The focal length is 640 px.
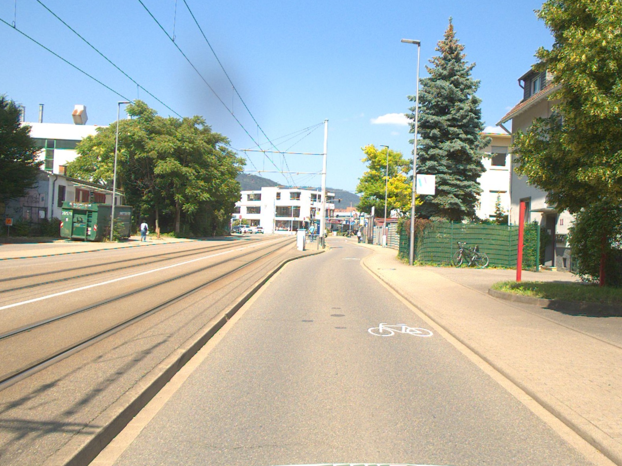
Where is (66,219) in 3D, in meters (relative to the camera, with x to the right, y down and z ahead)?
(-16.21, -0.85, 42.94)

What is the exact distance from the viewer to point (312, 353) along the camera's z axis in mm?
7997

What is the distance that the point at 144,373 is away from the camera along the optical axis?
246 inches

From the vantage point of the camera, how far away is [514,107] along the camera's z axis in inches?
1328

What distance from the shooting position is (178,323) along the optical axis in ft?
30.6

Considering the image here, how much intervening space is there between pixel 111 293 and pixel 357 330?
5.35 m

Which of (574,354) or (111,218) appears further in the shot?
(111,218)

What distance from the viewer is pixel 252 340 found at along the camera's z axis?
8.83 metres

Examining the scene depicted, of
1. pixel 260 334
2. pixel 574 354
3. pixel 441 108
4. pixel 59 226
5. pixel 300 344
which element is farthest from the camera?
pixel 59 226

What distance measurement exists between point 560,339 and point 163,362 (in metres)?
5.41

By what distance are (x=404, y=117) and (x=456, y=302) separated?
76.9ft

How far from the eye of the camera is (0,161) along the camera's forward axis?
137ft

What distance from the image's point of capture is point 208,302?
39.2 feet

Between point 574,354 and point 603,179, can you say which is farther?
point 603,179

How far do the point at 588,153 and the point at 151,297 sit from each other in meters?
8.70

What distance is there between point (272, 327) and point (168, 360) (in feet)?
10.9

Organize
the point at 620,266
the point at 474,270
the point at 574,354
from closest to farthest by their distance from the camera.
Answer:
the point at 574,354 < the point at 620,266 < the point at 474,270

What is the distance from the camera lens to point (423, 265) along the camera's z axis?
2672 centimetres

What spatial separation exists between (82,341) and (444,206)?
29.5m

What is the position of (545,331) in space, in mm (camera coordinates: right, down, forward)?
(3532, 1411, 9532)

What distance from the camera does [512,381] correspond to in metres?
6.60

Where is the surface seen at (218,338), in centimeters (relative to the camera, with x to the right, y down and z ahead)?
(-129, 141, 895)

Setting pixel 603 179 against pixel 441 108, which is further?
pixel 441 108
